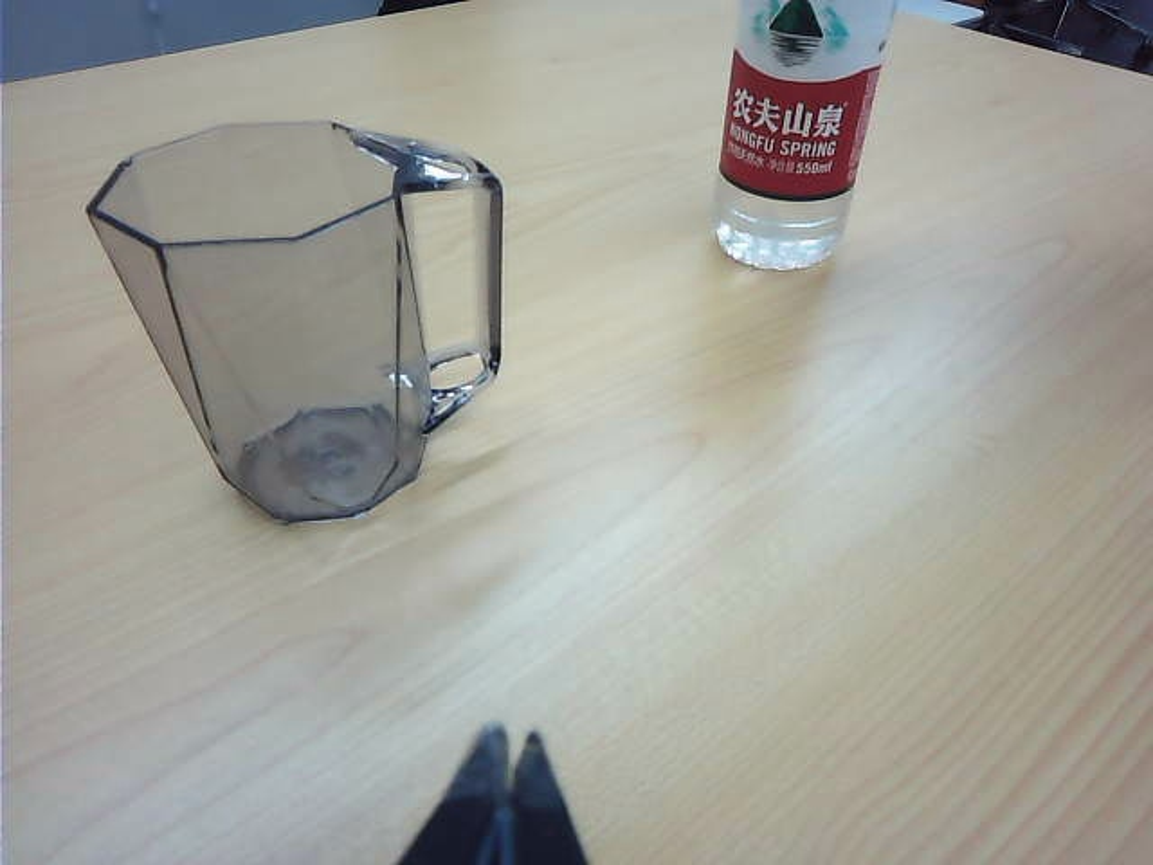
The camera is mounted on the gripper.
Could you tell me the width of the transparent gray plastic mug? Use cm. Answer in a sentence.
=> The transparent gray plastic mug is approximately 10.6 cm in width.
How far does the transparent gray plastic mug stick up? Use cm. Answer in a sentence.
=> The transparent gray plastic mug rises 10.2 cm from the table.
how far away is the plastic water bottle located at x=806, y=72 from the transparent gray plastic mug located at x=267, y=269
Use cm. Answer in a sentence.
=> Measured in 3D, the distance from the transparent gray plastic mug located at x=267, y=269 to the plastic water bottle located at x=806, y=72 is 23.8 cm.
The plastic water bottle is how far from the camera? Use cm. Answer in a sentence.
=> The photo places the plastic water bottle at a depth of 33.3 cm.
